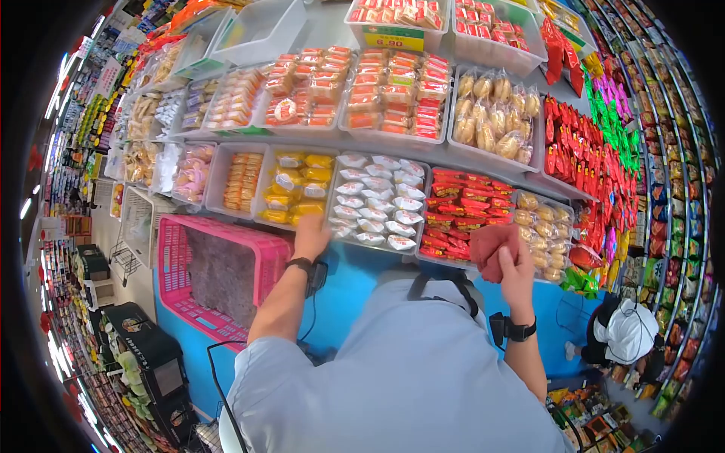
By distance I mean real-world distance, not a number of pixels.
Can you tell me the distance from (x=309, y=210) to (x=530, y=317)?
0.713m

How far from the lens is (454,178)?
2.178ft

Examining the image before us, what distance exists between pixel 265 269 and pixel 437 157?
66.0cm

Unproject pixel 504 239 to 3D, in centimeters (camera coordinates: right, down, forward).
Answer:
(23.1, 1.7, 36.7)

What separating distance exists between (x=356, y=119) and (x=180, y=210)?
1273 millimetres

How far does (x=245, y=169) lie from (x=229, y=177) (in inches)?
4.11

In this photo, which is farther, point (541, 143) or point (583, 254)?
point (583, 254)

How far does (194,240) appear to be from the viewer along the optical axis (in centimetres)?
81.7

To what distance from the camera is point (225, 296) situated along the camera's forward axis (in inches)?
31.63

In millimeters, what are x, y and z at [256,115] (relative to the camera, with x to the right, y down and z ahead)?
(-403, -393, 653)

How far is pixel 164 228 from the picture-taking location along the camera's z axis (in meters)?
0.685

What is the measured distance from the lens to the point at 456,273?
1269 mm

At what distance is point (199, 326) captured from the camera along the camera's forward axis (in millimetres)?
665

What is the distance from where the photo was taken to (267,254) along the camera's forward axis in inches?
25.79

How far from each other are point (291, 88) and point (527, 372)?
979mm

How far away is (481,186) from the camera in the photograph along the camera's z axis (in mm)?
663

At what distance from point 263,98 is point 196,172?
0.491 meters

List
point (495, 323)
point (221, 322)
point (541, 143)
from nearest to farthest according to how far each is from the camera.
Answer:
1. point (495, 323)
2. point (541, 143)
3. point (221, 322)

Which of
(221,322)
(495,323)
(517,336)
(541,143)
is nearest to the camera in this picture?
(517,336)

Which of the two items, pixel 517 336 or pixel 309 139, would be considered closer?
pixel 517 336

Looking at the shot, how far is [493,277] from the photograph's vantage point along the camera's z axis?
39.7 centimetres

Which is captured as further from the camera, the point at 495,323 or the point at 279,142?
the point at 279,142

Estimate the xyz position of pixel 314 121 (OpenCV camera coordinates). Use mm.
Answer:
(-180, -326, 630)
